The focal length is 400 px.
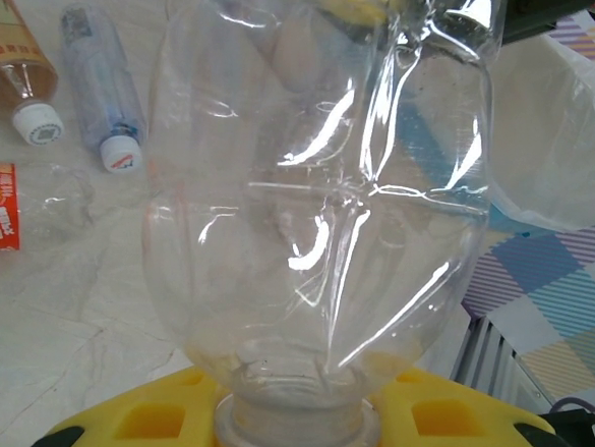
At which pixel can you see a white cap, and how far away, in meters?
[39,124], 0.295 meters

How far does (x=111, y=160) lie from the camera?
13.17 inches

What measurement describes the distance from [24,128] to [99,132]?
0.055 metres

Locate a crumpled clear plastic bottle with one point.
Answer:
(319,189)

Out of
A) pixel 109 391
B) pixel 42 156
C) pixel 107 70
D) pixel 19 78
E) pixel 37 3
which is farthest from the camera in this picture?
pixel 37 3

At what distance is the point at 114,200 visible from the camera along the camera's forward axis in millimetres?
347

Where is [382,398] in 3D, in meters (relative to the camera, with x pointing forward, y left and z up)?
(0.071, -0.015, -0.031)

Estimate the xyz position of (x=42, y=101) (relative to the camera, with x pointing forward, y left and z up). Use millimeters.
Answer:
(306, 198, 95)

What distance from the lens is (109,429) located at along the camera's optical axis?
0.060m

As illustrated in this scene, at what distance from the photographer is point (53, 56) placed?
0.396m

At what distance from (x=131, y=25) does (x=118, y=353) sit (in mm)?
422

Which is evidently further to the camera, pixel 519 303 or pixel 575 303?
pixel 519 303

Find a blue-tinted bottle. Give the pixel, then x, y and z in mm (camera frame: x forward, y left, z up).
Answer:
(100, 98), at (346, 172, 109)

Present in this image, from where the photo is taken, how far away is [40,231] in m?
0.292

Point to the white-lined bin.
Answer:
(553, 138)

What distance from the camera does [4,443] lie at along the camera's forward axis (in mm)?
215

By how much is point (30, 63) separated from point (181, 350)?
0.246 m

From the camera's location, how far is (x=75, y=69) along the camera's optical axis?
14.13 inches

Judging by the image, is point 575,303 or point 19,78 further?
point 575,303

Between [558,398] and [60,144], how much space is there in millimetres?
785

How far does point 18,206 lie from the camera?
0.238 meters
